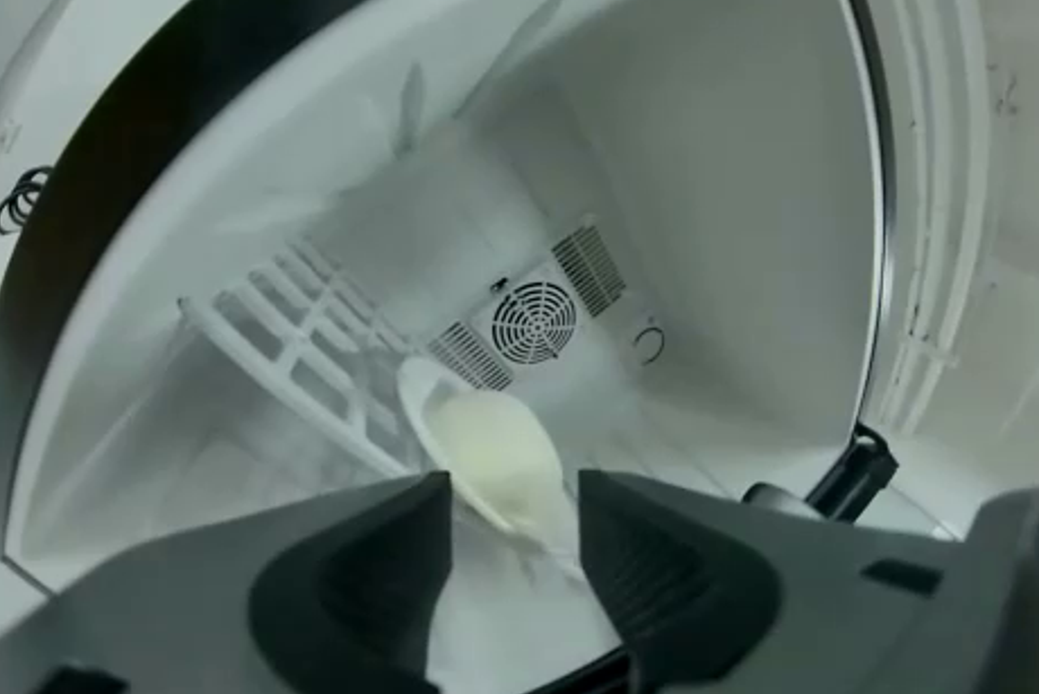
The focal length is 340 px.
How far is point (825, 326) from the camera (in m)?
0.177
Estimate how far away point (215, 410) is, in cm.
20.6
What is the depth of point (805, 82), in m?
0.102
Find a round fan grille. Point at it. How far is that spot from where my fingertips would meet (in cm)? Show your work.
Where the fingertips would meet: at (549, 462), depth ≈ 11.0 cm
Round fan grille: at (534, 328), depth ≈ 29.9 cm
Ahead = object depth - fingertip depth = 29.9 - 11.0 = 18.9 cm
Right of the fingertips ≈ -0.1 cm
Down from the fingertips ≈ -3.3 cm
Straight-line distance = sqrt(ahead^2 + right^2 + down^2) = sqrt(18.9^2 + (-0.1)^2 + (-3.3)^2) = 19.2 cm
